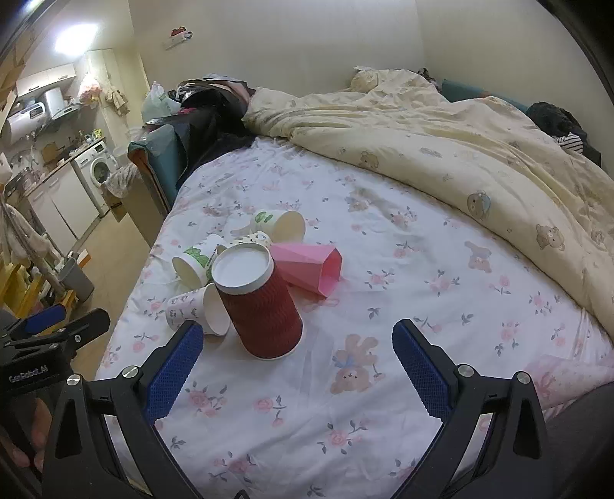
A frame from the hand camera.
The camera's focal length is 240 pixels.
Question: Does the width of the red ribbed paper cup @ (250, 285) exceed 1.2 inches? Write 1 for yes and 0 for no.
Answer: 1

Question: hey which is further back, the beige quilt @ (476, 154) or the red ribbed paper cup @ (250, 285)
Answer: beige quilt

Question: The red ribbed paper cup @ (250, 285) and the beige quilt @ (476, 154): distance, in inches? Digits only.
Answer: 24.2

